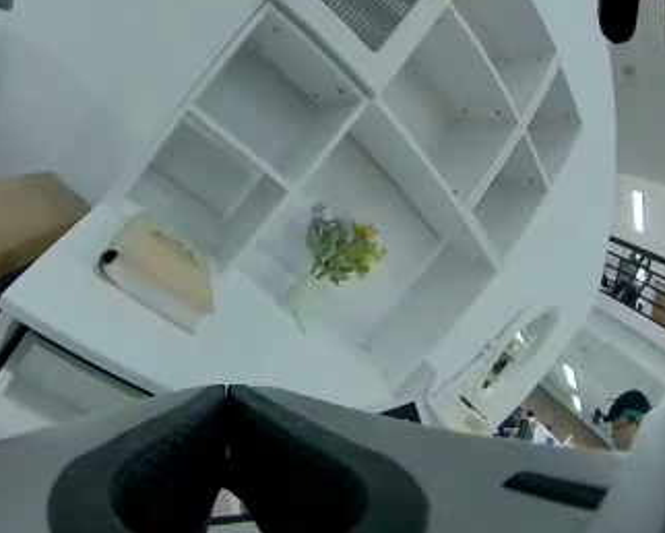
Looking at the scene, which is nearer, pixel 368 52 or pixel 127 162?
pixel 368 52

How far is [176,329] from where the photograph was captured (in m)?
0.377

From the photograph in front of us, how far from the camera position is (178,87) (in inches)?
26.06

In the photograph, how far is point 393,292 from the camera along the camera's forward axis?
49.30 inches

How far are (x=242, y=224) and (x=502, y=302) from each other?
57.17 inches

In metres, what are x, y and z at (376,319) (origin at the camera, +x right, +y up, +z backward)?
(0.176, -0.205, -1.266)

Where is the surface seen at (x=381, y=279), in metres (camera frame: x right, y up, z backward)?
(0.179, -0.050, -1.197)

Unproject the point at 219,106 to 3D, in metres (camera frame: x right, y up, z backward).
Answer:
(-0.271, 0.420, -0.707)

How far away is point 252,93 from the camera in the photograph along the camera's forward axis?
73.4 centimetres

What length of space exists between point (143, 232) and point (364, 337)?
1.003 meters

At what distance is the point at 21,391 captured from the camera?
0.887ft

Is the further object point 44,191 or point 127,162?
point 127,162

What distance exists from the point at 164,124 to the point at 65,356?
1.440 ft

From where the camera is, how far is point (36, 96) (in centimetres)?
48.5

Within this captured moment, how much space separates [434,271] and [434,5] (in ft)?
2.886

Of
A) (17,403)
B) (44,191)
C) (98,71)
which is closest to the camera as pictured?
(17,403)

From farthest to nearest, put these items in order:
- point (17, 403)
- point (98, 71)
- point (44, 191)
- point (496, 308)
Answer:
point (496, 308)
point (98, 71)
point (44, 191)
point (17, 403)

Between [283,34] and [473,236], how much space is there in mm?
760

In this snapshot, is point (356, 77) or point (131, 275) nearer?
point (131, 275)

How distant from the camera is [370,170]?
39.19 inches

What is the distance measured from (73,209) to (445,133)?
3.797ft

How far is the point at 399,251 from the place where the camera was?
118.4cm

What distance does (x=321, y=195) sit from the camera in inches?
37.42
